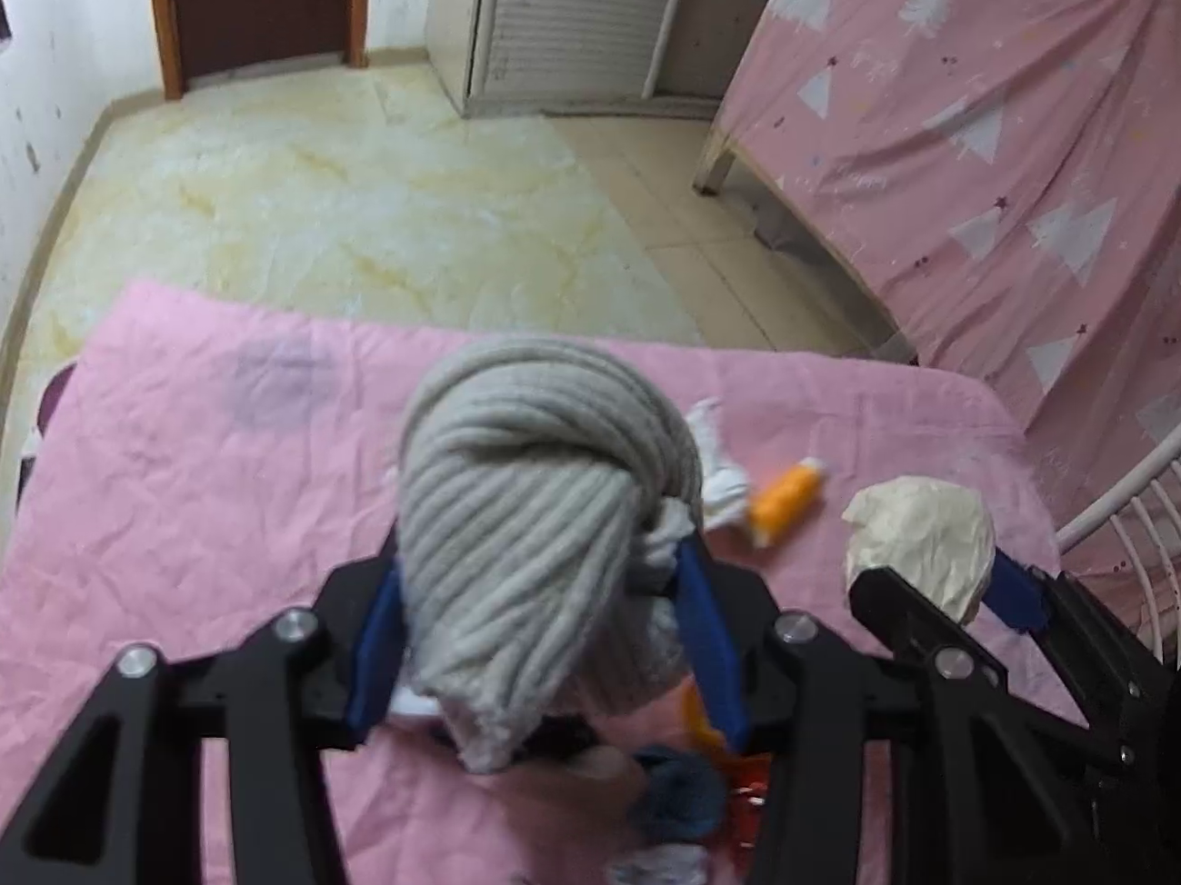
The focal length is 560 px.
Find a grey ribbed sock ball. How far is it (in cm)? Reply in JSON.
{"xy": [528, 533], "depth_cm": 9.2}
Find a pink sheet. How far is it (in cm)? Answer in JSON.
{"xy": [192, 470], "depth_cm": 19.6}
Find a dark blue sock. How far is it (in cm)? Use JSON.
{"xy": [678, 797], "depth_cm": 13.7}
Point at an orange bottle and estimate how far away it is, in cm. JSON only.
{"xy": [787, 502], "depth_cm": 22.4}
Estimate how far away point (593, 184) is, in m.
1.720
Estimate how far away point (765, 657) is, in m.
0.073
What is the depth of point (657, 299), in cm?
145.1
